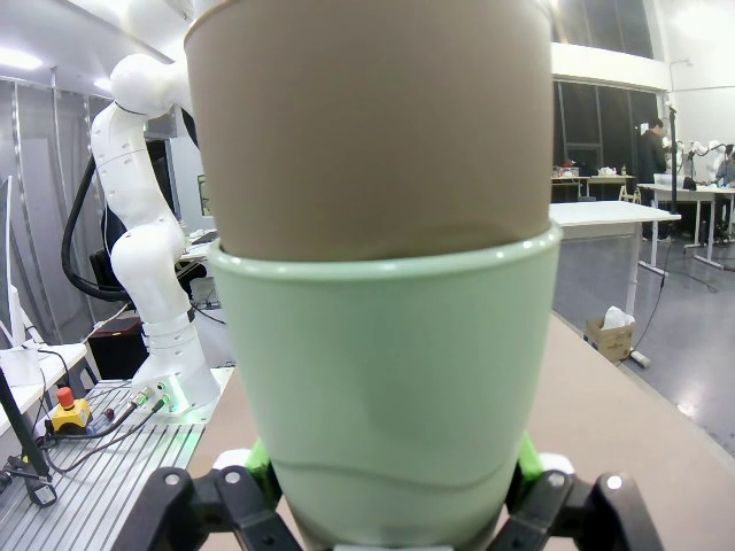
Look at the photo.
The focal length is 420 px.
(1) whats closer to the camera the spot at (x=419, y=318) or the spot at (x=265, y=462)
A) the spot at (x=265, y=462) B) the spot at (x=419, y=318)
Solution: B
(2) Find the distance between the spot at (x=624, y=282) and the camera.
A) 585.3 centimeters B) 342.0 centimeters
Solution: B
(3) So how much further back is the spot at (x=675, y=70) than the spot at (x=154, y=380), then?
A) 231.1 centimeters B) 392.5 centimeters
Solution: B
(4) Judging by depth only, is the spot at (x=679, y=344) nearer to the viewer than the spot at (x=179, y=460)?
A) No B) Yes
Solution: A
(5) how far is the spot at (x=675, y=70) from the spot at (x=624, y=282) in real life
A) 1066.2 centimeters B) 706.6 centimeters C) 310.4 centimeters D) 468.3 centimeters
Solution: D
